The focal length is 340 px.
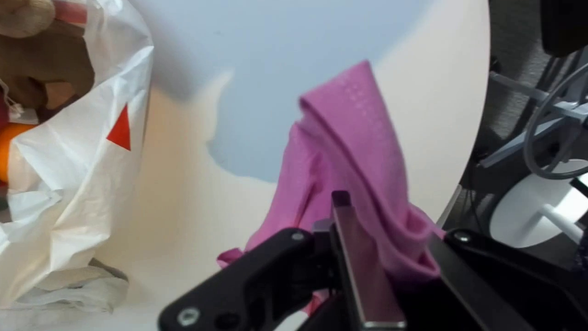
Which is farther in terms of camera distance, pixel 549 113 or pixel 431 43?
pixel 549 113

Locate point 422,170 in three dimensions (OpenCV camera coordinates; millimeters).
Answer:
(194, 5, 512)

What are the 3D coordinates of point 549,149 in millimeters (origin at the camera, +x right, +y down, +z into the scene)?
(1079, -75, 1431)

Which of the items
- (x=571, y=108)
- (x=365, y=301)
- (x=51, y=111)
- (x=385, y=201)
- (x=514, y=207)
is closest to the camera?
(x=365, y=301)

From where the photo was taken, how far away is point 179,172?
45.9 cm

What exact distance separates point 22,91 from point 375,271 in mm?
419

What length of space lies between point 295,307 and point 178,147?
0.367 meters

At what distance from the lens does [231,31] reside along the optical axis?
1.246ft

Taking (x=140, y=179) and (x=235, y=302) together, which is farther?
(x=140, y=179)

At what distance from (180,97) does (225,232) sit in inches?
8.30

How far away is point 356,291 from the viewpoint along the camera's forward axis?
3.26 inches

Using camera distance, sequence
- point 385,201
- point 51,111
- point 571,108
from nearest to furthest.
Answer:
point 385,201, point 51,111, point 571,108

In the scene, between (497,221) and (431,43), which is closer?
(431,43)

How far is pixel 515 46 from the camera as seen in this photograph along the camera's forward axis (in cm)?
132.5

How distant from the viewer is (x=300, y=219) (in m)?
0.160

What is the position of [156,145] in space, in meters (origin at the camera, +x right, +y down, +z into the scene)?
(-0.179, -0.028, 0.435)

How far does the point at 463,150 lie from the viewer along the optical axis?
0.502 m

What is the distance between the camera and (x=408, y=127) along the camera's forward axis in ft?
1.544

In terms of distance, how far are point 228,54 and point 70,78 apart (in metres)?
0.174

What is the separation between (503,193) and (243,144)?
1699 millimetres

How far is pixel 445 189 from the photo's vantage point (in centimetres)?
53.4

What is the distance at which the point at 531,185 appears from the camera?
171.0cm

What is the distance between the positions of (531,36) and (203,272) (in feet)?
4.854
